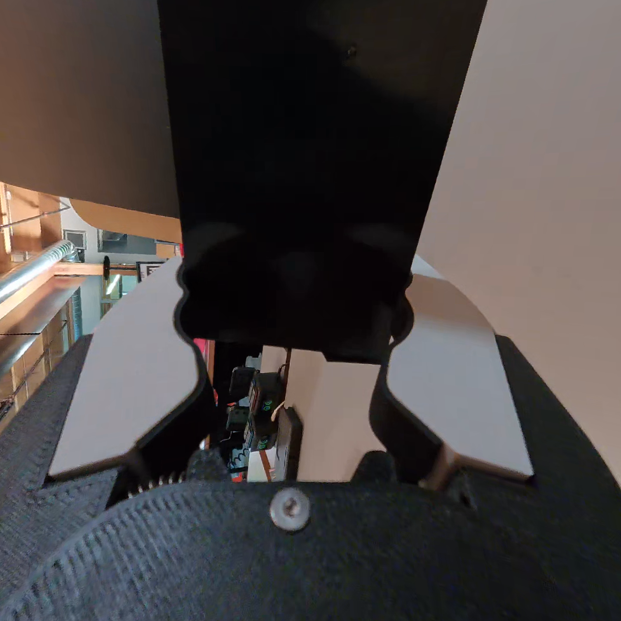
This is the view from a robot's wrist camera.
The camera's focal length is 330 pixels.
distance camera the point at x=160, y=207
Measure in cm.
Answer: 38.1
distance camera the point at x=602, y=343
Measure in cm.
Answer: 18.0
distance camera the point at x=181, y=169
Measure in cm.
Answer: 8.7
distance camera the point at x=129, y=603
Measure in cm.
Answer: 4.4
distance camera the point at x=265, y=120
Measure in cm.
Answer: 8.1
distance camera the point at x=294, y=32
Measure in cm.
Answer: 7.0
